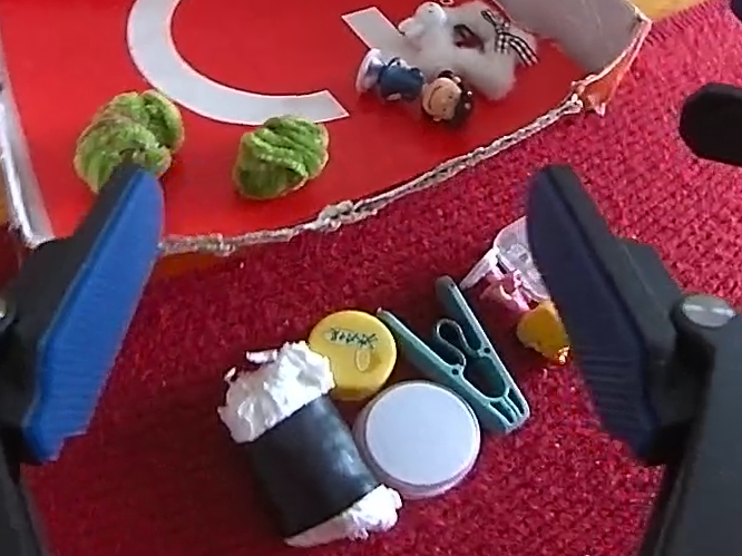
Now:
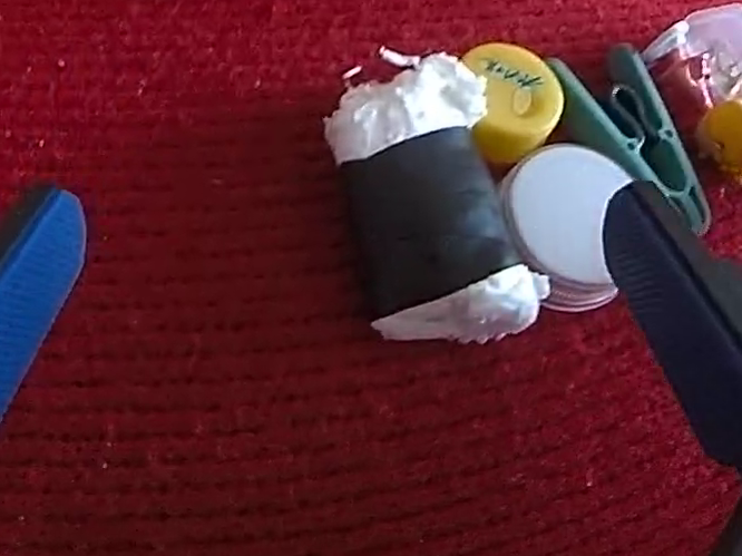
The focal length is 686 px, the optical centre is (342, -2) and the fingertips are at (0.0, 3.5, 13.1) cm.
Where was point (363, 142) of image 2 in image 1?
[248, 430]
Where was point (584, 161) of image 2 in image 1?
[419, 393]
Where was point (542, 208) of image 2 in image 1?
[390, 438]
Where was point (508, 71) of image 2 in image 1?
[348, 336]
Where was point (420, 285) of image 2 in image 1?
[314, 514]
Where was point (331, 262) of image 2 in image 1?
[249, 505]
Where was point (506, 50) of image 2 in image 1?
[345, 317]
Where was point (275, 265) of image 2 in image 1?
[211, 513]
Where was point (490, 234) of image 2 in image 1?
[354, 473]
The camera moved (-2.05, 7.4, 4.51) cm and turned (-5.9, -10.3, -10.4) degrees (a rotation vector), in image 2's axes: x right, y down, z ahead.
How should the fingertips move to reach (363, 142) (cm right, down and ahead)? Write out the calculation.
Match in image 1: (248, 430)
Lens distortion: too large to triangulate
Depth by eye ≈ 14.4 cm
Right of the camera = (x - centre x) × depth / focal length = (363 - 342) × 14.4 / 686 = 0.4 cm
Down from the camera = (y - centre y) × depth / focal length = (142 - (-2)) × 14.4 / 686 = 3.0 cm
From the fingertips = (right, down, depth) - fingertips = (0.4, 3.0, 14.4) - (0.0, 3.5, 13.1) = (0.4, -0.5, 1.3) cm
Between the fingers? maybe
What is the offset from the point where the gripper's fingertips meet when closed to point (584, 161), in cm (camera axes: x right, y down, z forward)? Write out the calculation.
Match in image 1: (419, 393)
Lens distortion: too large to triangulate
Depth by eye ≈ 15.7 cm
Right of the camera ≈ 5.9 cm
Down from the camera ≈ 4.0 cm
From the fingertips = (right, down, depth) - fingertips = (5.9, 4.0, 15.7) - (0.0, 3.5, 13.1) = (5.9, 0.5, 2.6) cm
Between the fingers? no
